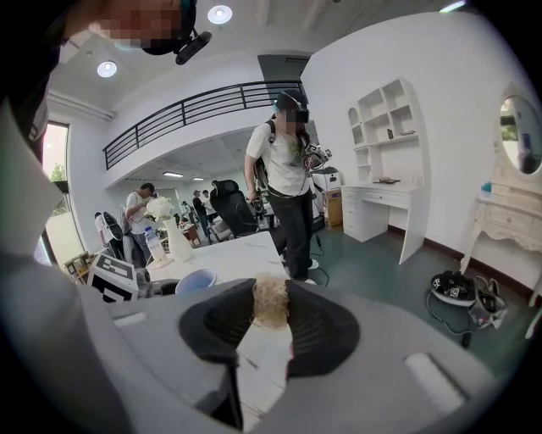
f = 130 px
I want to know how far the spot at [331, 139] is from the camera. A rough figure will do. ~2.3 m.
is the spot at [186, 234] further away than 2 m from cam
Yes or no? Yes.
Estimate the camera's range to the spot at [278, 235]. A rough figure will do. ~1.4 m.
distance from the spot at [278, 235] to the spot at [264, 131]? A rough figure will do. ~1.0 m.
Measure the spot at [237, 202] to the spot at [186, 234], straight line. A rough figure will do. ~2.3 m.
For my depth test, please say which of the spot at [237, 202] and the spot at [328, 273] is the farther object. The spot at [237, 202].
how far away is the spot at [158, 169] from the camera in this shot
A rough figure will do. ~3.5 m.
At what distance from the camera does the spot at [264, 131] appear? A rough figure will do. ~0.7 m.
